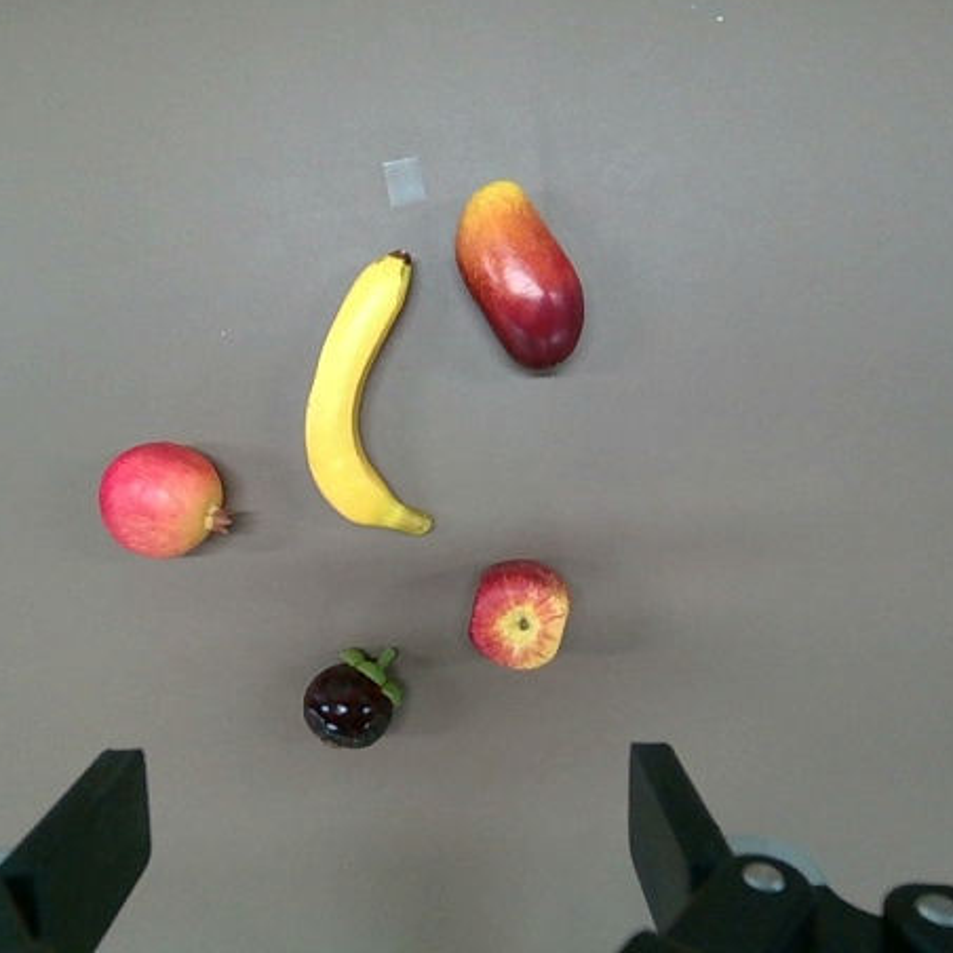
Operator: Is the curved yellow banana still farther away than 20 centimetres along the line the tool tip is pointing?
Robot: yes
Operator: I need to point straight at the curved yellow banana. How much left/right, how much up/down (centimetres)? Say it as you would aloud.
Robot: six centimetres left, one centimetre up
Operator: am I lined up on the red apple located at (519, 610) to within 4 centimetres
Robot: no
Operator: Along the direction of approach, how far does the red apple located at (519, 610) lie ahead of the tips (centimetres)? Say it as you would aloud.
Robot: thirty-five centimetres
